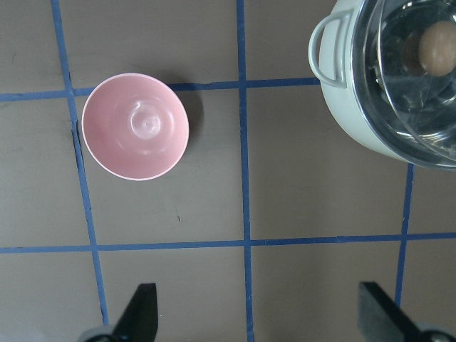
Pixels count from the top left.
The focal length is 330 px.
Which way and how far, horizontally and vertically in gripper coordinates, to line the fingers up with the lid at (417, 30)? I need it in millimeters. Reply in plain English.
To center the lid at (417, 30) on the tool axis, the gripper moves 202 millimeters right and 196 millimeters up.
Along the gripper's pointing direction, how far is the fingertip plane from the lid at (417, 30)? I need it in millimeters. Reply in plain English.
Only counting the approach direction, the lid at (417, 30) is forward of the fingertip plane by 236 millimeters.
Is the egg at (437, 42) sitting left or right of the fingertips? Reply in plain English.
Relative to the end effector, the egg at (437, 42) falls on the right.
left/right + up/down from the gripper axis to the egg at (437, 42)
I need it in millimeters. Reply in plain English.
To center the egg at (437, 42) on the tool axis, the gripper moves 218 millimeters right and 179 millimeters up.
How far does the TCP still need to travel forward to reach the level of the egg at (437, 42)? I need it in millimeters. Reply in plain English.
The forward offset of the egg at (437, 42) from the gripper's fingertips along the gripper's axis is 221 millimeters.
